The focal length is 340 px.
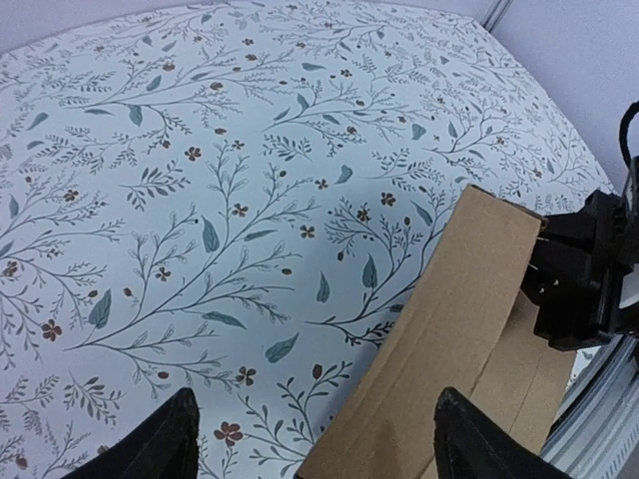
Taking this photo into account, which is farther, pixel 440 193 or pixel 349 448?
pixel 440 193

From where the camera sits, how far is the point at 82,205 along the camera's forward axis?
0.262m

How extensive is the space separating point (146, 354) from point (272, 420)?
0.348 feet

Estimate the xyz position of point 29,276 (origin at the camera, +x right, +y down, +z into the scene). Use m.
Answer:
(-0.248, 0.037, 0.221)

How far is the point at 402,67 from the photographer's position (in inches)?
18.13

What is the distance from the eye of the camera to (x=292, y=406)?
0.759 ft

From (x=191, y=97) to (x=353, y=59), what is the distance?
9.33 inches

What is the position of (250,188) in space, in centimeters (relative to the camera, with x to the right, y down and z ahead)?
(-6.1, -4.3, 30.8)

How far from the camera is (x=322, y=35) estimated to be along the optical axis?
45.6 cm

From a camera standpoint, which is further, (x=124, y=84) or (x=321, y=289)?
(x=124, y=84)

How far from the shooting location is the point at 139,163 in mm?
294

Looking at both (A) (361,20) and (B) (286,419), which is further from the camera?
(A) (361,20)

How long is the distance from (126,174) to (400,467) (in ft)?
1.036

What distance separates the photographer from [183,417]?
8.0 cm

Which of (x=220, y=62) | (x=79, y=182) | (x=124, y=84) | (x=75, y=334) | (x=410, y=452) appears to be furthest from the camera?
(x=220, y=62)

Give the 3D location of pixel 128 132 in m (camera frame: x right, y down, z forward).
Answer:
(-0.195, -0.106, 0.307)

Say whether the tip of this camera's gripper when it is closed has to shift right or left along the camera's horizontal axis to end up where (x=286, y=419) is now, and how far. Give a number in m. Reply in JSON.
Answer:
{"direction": "left", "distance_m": 0.023}

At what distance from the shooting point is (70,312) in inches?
8.68

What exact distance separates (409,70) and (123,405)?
53.6cm

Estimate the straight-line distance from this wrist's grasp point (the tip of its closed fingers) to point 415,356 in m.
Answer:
0.069

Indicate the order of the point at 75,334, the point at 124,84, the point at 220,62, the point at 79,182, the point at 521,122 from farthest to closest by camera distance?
the point at 521,122, the point at 220,62, the point at 124,84, the point at 79,182, the point at 75,334

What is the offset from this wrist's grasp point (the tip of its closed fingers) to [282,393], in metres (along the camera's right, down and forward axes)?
(-0.026, 0.066, 0.142)

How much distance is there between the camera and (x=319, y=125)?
1.191ft

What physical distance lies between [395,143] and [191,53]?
0.286 m

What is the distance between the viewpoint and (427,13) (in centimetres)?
60.2

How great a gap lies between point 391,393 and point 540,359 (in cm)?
18.7

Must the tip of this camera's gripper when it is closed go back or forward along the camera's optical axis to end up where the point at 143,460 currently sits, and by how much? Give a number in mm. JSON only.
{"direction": "back", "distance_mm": 36}
